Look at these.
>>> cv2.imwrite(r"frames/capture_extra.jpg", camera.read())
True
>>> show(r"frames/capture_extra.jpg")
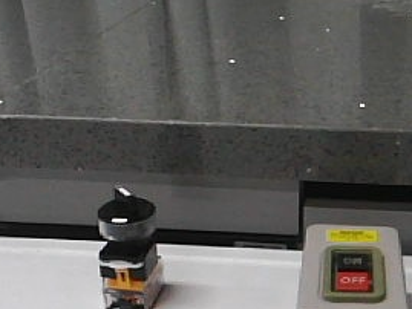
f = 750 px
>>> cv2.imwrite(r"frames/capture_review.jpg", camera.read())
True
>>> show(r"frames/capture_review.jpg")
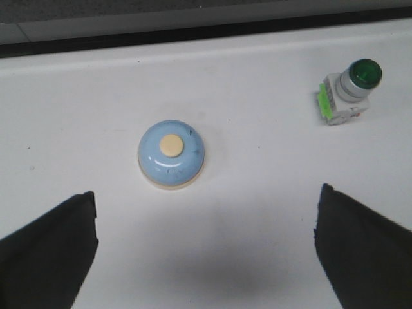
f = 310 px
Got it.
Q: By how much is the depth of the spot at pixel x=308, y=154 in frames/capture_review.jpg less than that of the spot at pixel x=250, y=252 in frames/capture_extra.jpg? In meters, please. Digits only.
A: 0.222
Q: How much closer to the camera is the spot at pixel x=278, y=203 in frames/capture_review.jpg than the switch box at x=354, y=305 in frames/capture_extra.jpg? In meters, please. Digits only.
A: 0.077
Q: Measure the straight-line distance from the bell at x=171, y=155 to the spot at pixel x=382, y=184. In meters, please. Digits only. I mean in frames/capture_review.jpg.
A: 0.207
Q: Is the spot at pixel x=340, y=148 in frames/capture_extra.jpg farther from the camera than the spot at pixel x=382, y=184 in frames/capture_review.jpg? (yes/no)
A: yes
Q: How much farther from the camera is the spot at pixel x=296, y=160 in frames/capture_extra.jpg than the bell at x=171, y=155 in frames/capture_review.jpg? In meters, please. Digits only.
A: 0.237
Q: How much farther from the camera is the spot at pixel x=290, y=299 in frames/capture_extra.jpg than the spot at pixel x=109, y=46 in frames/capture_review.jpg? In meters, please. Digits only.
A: 0.137
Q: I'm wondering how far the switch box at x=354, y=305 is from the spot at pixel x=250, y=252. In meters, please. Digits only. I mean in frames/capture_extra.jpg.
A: 0.166
